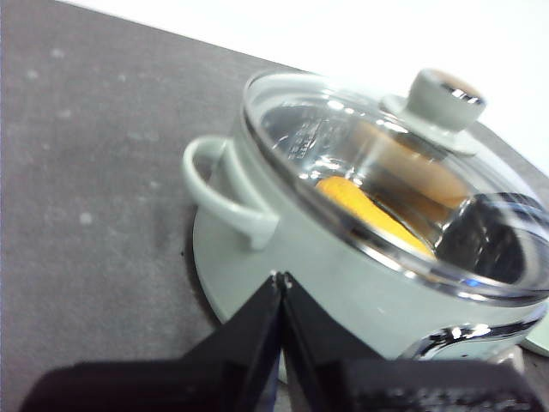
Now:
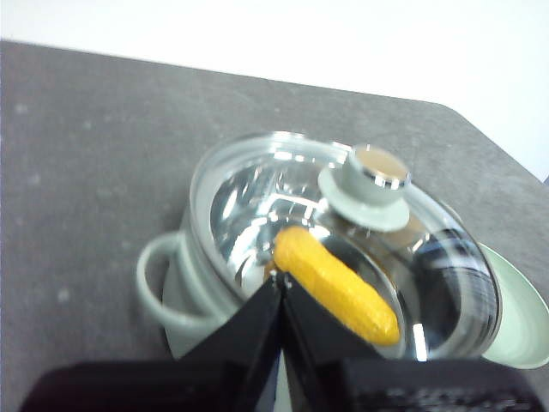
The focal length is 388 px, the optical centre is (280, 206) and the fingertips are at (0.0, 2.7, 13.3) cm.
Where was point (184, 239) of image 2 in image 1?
[232, 144]
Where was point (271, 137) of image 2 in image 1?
[324, 80]
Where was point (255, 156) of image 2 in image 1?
[308, 98]
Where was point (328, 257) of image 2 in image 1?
[370, 204]
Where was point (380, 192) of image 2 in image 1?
[456, 105]
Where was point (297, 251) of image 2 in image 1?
[339, 196]
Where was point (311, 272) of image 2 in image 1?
[353, 213]
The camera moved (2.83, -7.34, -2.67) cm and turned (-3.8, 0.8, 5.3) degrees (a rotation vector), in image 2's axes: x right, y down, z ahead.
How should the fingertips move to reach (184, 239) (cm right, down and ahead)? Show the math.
Same point in image 1: (232, 144)
Lens distortion: small
Without the rotation = (232, 144) rotated by (3.8, -0.8, -5.3) degrees = (219, 122)
Parallax in y = 122 - 239 = -117 px
Pixels from centre = 122 - 206 = -84 px
Depth = (focal length * move down - pixels from centre * move ahead) / parallax = (388 * (-7.34) - (-84) * (-2.67)) / (-117) = (-2847.92 - 224.28) / (-117) = -3072.2 / (-117) = 26.3 cm
Right of the camera = (x - centre x) * depth / focal length = (184 - 280) * 26.3 / 388 = -6.5 cm
Down from the camera = (y - centre y) * depth / focal length = (239 - 206) * 26.3 / 388 = 2.2 cm
Offset = (right, down, depth) - fingertips = (-6.5, 2.2, 26.3) - (0.0, 2.7, 13.3) = (-6.5, -0.5, 13.0) cm
Would closing now pinch that exact spot? no
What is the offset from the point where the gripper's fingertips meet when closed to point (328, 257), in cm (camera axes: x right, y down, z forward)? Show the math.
Same point in image 1: (370, 204)
Lens distortion: small
Without the rotation = (370, 204) rotated by (3.8, -0.8, -5.3) degrees = (363, 170)
Parallax in y = 170 - 257 = -87 px
Pixels from centre = 170 - 206 = -36 px
Depth = (focal length * move down - pixels from centre * move ahead) / parallax = (388 * (-7.34) - (-36) * (-2.67)) / (-87) = (-2847.92 - 96.12) / (-87) = -2944.04 / (-87) = 33.8 cm
Right of the camera = (x - centre x) * depth / focal length = (328 - 280) * 33.8 / 388 = 4.2 cm
Down from the camera = (y - centre y) * depth / focal length = (257 - 206) * 33.8 / 388 = 4.4 cm
Offset = (right, down, depth) - fingertips = (4.2, 4.4, 33.8) - (0.0, 2.7, 13.3) = (4.2, 1.7, 20.5) cm
Would closing now pinch that exact spot? no
